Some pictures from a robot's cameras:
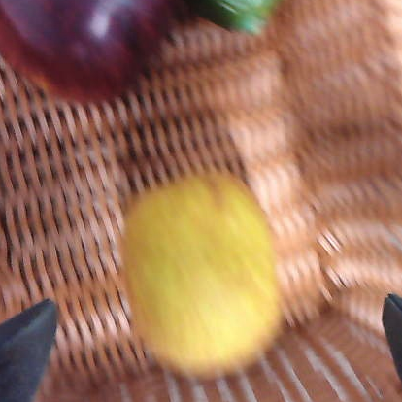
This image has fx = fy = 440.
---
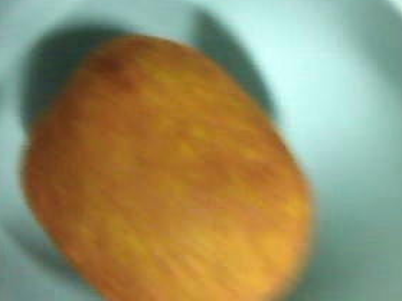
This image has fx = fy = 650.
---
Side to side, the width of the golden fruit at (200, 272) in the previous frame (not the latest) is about 0.053 m.
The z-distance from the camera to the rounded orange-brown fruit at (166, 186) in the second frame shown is 0.141 m.
